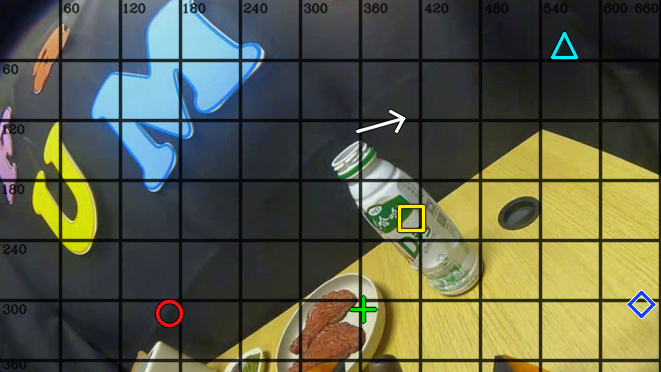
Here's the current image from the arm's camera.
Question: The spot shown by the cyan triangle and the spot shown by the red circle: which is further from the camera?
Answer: the spot shown by the red circle

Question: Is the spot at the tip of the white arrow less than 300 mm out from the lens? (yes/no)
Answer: no

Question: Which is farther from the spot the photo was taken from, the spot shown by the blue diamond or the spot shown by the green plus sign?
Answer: the spot shown by the green plus sign

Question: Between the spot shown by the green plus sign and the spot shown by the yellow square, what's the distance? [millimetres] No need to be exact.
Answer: 197 mm

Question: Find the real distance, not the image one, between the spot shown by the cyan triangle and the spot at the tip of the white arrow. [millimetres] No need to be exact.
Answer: 352 mm

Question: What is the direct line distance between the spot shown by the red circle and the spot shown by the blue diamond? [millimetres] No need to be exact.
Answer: 815 mm

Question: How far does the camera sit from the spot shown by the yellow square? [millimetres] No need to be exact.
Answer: 257 mm

